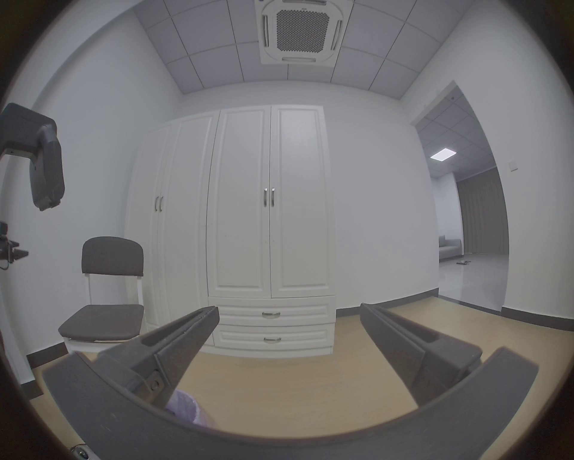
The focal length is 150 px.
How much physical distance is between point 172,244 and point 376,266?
1801mm

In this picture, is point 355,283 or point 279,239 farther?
point 355,283

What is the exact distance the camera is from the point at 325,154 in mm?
943

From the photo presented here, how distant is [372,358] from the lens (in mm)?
747

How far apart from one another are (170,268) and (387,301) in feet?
6.653

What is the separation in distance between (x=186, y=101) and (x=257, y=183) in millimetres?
1950

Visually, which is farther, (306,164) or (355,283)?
(355,283)

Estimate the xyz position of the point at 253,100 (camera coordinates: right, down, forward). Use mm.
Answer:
(-401, -1548, 1506)

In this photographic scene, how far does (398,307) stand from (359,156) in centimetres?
174.1

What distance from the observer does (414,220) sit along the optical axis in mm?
1497

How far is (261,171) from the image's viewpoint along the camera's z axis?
94.0cm

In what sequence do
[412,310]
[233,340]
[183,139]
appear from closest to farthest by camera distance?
[233,340], [183,139], [412,310]

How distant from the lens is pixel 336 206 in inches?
58.17

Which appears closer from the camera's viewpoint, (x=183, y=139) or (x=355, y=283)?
(x=183, y=139)

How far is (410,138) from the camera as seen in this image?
1.592m

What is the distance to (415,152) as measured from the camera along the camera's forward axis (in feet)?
5.164

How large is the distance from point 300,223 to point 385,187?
1.244 meters

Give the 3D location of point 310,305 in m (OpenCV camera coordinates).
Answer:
(0.145, 0.454, 0.876)

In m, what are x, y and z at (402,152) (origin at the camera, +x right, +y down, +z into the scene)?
(1.464, -0.977, 1.558)

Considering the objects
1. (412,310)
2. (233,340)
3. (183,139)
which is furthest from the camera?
(412,310)

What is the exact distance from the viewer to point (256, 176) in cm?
93.7

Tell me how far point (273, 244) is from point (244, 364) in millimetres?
807

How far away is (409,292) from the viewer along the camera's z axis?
1.436 metres
